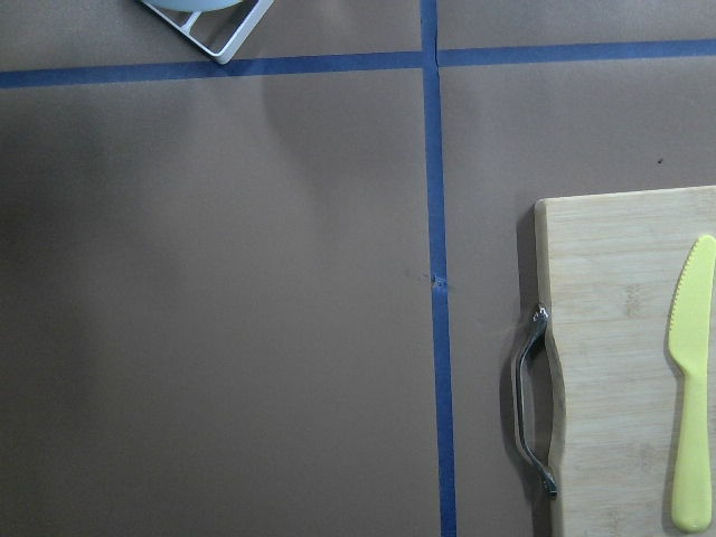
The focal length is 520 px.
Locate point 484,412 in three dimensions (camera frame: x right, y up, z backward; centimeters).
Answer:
(7.7, -8.6, -31.8)

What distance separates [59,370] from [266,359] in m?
0.124

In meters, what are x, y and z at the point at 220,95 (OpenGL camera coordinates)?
(-0.082, 0.104, -0.309)

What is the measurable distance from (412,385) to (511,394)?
0.061 meters

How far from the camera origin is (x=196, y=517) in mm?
317

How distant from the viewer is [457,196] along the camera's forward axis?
31.3 cm

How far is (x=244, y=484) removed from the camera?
12.49 inches

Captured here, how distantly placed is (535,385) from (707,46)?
0.229 meters

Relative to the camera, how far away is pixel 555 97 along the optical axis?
31.1 cm

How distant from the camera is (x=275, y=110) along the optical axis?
31.0 centimetres

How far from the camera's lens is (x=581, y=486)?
307 mm

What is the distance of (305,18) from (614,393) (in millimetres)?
286

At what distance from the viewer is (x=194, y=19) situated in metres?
0.303

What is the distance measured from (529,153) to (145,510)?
317 millimetres

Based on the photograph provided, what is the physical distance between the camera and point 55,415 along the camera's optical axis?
0.313m

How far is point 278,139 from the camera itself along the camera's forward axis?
310 millimetres

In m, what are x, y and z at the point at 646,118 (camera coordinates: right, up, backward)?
(0.173, 0.092, -0.312)

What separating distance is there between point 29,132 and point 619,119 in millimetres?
352
